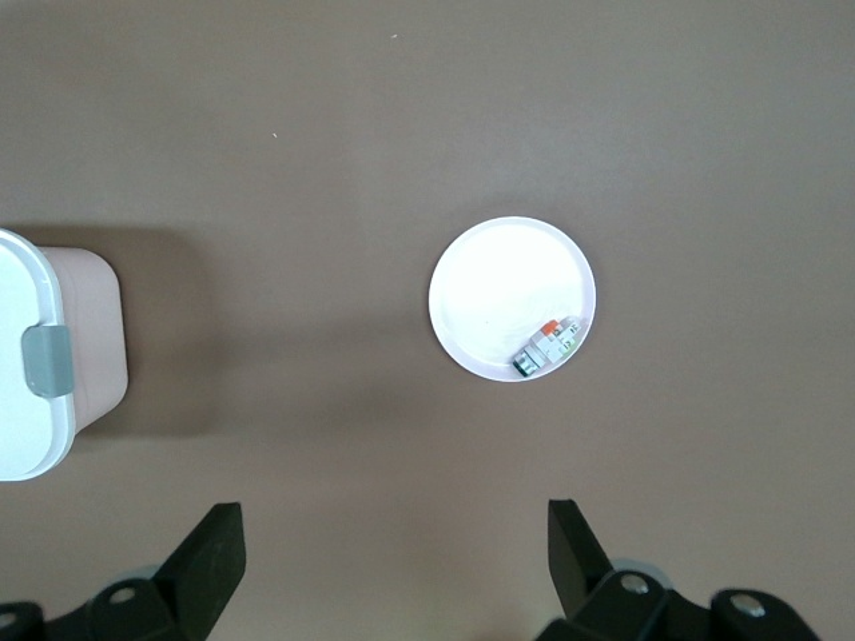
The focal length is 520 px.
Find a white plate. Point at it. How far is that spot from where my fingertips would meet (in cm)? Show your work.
Where the fingertips would meet: pixel (396, 510), depth ~ 16.4 cm
White plate: pixel (512, 274), depth ~ 58.1 cm
Forward = object depth - fingertip depth = 58.1 - 16.4 = 41.7 cm
Right of the fingertips ~ 10.2 cm
Down from the fingertips ~ -11.4 cm
Distance = sqrt(forward**2 + right**2 + down**2) = sqrt(41.7**2 + 10.2**2 + (-11.4)**2) = 44.4 cm
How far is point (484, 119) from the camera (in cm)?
55.6
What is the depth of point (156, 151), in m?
0.574
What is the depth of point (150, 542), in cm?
65.8
